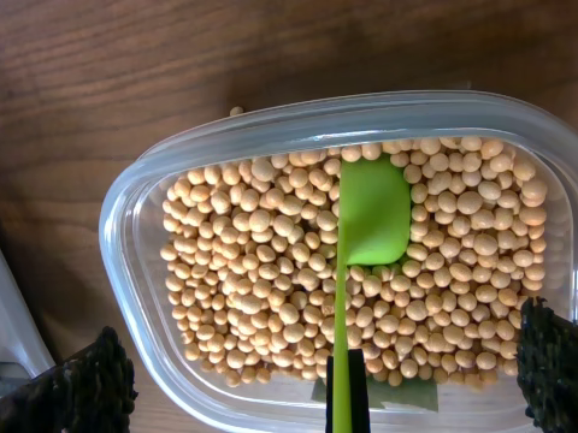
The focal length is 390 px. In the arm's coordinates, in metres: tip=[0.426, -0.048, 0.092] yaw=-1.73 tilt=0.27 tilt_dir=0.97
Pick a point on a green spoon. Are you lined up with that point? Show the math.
Green spoon: at (373, 236)
Spot straight below the gripper: (344, 269)
Offset right in the picture ≈ 0.011 m
Offset up in the picture ≈ 0.015 m
Picture right, in the arm's axes = (cos(yaw), sin(yaw)) = (cos(-1.73), sin(-1.73)) = (-0.159, -0.987)
Picture up, in the arm's axes = (-sin(yaw), cos(yaw)) = (0.987, -0.159)
Move = offset right × picture right + offset up × picture up = 0.011 × (-0.159, -0.987) + 0.015 × (0.987, -0.159) = (0.013, -0.013) m
Goal = tip + move = (0.426, -0.048) + (0.013, -0.013) = (0.439, -0.061) m
Distance to move = √(0.013² + (-0.013)²) = 0.018 m
Lined up (within 0.02 m)? 0.018 < 0.02, so yes
